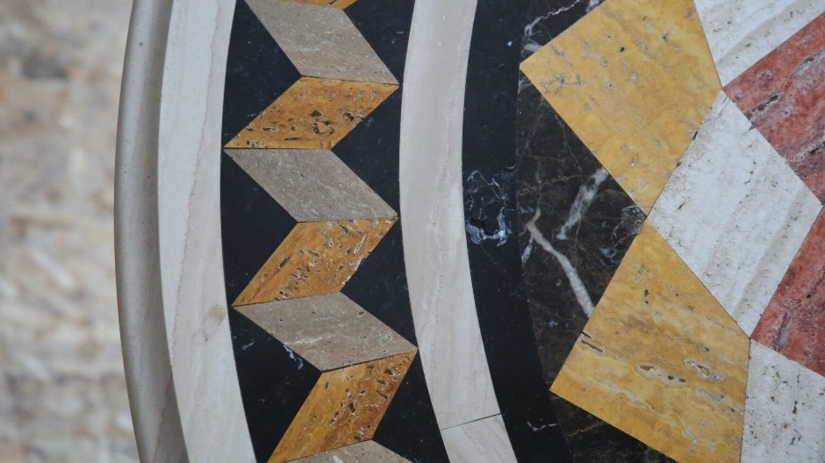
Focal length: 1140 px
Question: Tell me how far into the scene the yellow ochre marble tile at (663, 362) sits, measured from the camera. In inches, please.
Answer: 21.4

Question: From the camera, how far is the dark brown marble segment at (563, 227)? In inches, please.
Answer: 21.2

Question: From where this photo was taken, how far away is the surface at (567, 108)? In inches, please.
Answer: 21.2

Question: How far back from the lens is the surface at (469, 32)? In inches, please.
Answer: 20.9

